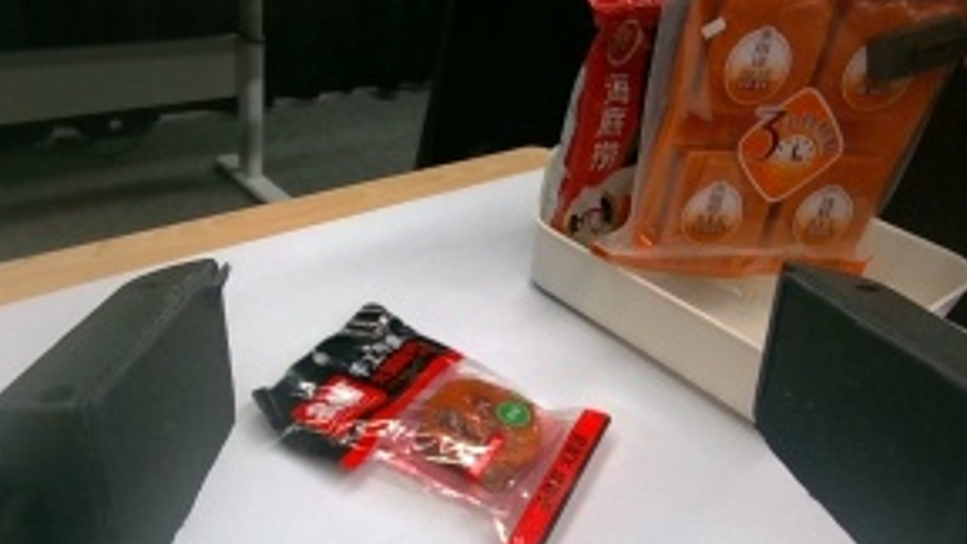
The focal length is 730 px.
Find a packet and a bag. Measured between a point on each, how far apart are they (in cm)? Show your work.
Packet: pixel (444, 421), depth ≈ 34.8 cm
Bag: pixel (760, 105), depth ≈ 37.7 cm
Offset in the image plane ≈ 23.0 cm
Depth offset = 37.7 − 34.8 = 2.9 cm
Total distance = √(offset in the image plane² + depth offset²) = √(23.0² + 2.9²) = 23.2 cm
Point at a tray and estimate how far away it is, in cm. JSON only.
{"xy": [679, 310], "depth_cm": 41.0}
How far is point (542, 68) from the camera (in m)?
1.49
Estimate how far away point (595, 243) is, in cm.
45.3
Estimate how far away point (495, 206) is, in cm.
60.0
